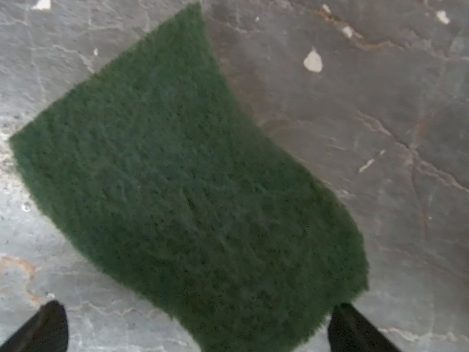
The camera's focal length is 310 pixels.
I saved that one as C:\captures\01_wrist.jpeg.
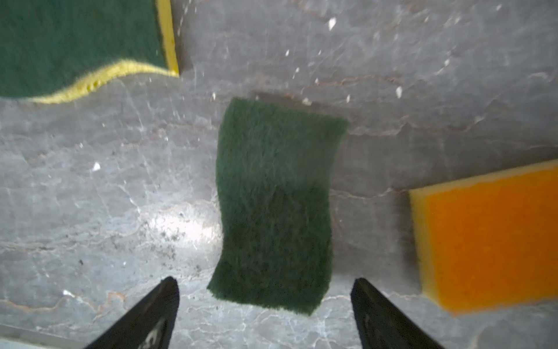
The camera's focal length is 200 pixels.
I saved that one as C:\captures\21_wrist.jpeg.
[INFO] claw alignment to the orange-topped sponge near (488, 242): 0.13 m to the right, then 0.00 m up
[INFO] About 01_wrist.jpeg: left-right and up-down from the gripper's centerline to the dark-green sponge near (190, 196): 0.01 m to the left, then 0.03 m up
